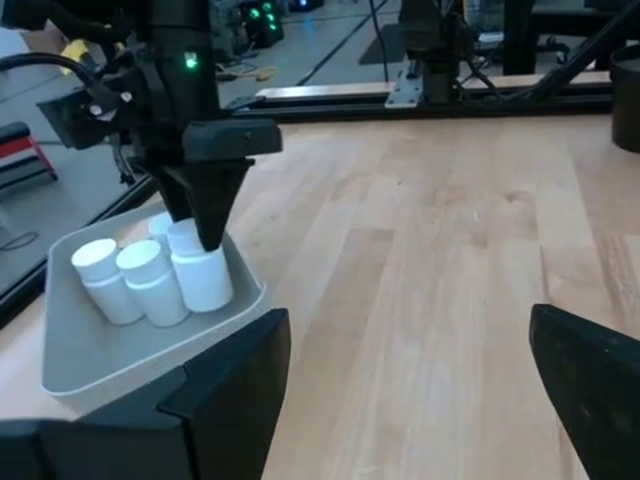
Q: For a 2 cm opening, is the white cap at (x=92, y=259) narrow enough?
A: No
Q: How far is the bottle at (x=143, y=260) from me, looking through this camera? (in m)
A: Close to 0.344 m.
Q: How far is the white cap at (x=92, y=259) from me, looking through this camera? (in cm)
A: It's roughly 34.9 cm from the lens.
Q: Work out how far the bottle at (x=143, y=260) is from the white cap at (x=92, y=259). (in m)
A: Estimated: 0.045 m.
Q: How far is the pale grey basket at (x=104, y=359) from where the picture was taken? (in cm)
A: Close to 35.4 cm.
